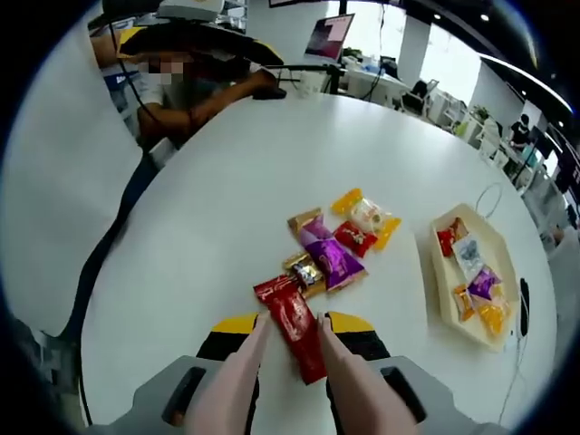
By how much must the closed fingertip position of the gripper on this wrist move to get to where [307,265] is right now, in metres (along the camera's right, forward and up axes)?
(0.002, 0.043, 0.018)

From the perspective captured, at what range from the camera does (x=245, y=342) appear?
0.238 feet

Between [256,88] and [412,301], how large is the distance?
24.95 inches

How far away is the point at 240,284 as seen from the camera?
0.161m

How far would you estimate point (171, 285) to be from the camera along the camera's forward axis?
0.152m

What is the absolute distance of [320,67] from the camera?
49.4cm

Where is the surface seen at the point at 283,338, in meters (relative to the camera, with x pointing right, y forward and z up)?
(-0.008, 0.135, -0.093)

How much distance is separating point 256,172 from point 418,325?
26.8cm

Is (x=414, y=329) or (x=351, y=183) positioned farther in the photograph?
(x=351, y=183)

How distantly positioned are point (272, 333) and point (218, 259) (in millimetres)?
86

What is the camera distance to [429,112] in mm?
3010

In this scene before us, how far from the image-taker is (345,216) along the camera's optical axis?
0.207 m

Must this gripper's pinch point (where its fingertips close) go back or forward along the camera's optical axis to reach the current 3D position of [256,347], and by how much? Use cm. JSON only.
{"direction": "back", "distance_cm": 5.5}

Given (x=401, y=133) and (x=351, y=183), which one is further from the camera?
(x=401, y=133)

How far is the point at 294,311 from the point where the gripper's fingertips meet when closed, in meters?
0.021

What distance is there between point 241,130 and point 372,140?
26.3 cm

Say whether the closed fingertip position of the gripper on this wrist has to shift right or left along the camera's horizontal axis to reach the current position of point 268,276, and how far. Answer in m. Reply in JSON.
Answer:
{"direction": "left", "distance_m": 0.034}

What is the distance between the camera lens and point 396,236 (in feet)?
0.661

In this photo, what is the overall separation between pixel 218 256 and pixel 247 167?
0.463ft

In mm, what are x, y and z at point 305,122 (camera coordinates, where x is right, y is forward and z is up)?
(26, 363, 213)

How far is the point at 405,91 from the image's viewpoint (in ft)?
4.683

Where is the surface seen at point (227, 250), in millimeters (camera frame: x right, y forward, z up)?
(-66, 180, -26)

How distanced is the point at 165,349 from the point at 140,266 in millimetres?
95

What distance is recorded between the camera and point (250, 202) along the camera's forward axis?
0.219 meters

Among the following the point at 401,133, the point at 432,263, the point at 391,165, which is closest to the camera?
the point at 432,263

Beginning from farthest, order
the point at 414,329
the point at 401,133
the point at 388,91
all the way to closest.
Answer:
the point at 388,91 > the point at 401,133 > the point at 414,329

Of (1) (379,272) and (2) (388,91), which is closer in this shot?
(1) (379,272)
